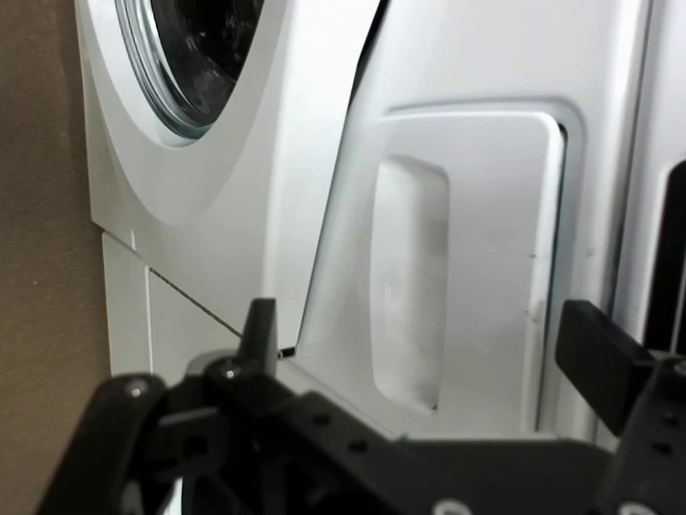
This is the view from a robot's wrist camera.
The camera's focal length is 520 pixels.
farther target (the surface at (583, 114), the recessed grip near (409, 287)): the recessed grip near (409, 287)
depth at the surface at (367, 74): 9 inches
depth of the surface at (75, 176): 31 inches
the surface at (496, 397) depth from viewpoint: 8 inches
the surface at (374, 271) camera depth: 9 inches
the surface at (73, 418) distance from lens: 33 inches
